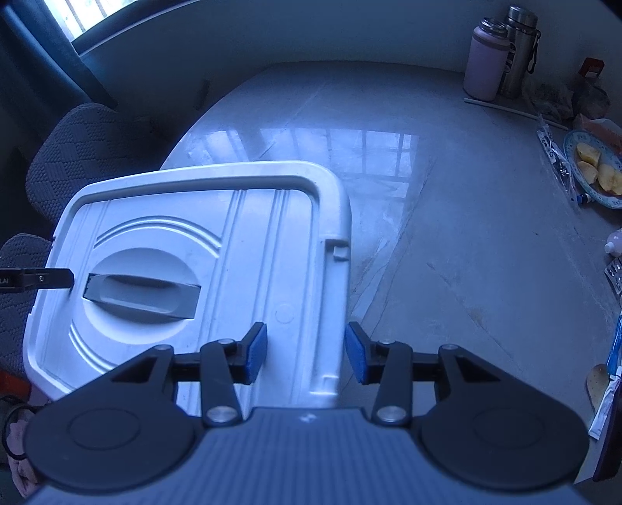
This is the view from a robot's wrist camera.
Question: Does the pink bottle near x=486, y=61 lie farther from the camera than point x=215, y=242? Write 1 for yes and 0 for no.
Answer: 1

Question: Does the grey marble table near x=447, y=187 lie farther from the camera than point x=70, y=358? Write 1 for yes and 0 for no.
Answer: 1

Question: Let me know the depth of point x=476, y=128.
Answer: 45.8 cm

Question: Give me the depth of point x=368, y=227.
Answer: 39.9 cm

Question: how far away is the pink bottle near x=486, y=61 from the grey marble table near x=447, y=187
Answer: 33.3 cm

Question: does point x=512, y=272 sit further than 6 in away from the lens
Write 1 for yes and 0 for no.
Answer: 1

